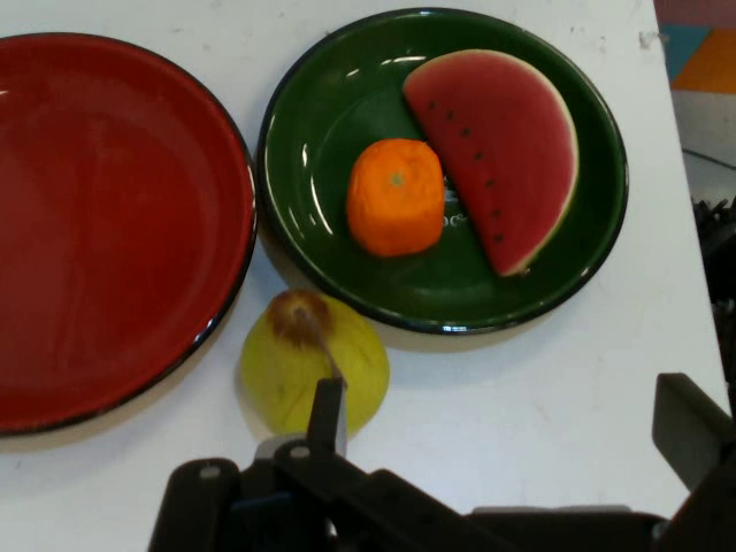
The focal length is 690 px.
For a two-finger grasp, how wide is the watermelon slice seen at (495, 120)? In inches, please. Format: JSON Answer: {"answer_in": 3.1}
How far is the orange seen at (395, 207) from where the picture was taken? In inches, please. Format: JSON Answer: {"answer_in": 15.3}
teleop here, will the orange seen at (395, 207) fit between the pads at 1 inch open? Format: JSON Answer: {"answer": false}
